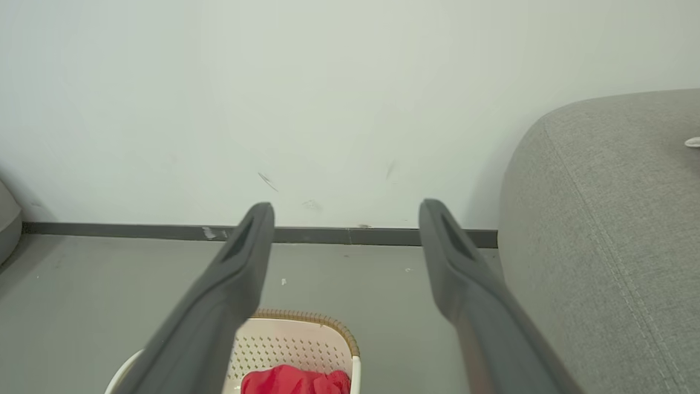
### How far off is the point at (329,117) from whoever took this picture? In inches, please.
24.1 inches.

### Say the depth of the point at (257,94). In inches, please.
24.1 inches.

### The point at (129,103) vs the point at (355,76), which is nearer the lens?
The point at (355,76).

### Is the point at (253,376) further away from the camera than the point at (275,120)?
No.

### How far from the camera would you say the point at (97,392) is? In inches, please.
22.6 inches.

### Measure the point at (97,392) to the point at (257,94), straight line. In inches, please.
22.4 inches.

